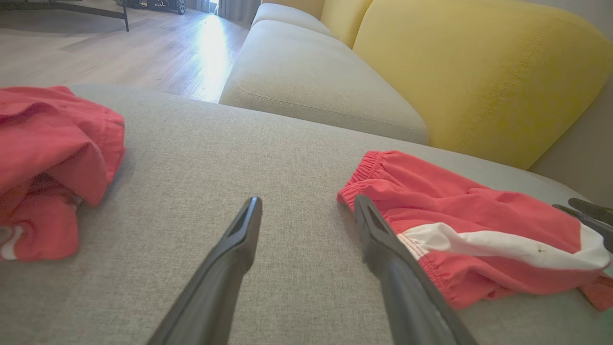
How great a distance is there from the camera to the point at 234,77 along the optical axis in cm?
56.2

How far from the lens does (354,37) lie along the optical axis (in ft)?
4.750

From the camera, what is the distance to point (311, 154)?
0.948ft

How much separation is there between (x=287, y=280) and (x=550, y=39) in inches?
27.82

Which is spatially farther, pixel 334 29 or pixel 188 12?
pixel 188 12

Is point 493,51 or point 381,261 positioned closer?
point 381,261

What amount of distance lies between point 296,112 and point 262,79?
0.115 m

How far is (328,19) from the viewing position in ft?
6.559

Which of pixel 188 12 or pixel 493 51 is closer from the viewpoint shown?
pixel 493 51

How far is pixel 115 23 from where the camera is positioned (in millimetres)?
1712

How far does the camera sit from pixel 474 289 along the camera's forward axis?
0.535ft

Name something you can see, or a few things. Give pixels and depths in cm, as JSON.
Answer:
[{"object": "yellow backrest", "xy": [479, 71], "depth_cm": 56.1}, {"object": "sunlit wooden floor", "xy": [119, 43], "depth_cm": 142.1}]

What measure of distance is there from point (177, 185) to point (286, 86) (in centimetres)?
41.6

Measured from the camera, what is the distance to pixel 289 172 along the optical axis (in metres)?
0.249

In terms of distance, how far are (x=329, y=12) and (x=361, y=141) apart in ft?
7.165

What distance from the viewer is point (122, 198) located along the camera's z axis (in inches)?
6.96

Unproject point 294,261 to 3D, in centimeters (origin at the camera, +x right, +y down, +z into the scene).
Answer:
(-0.9, 5.9, 17.3)

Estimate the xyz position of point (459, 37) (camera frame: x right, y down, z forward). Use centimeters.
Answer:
(42.8, -40.5, 63.2)
